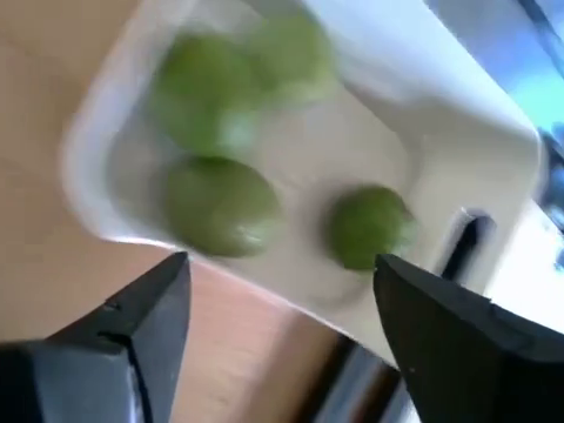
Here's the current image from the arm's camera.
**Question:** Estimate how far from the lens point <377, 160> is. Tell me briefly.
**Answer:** Around 9.7 inches.

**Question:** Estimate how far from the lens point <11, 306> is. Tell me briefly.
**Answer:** Around 6.6 inches.

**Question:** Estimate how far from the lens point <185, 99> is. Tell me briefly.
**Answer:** Around 6.0 inches.

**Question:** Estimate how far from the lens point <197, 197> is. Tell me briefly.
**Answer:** Around 6.8 inches.

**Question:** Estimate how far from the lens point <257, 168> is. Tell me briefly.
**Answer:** Around 8.3 inches.

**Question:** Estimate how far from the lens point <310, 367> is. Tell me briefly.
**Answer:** Around 10.0 inches.

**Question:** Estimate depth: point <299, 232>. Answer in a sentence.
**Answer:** I'd estimate 9.0 inches.

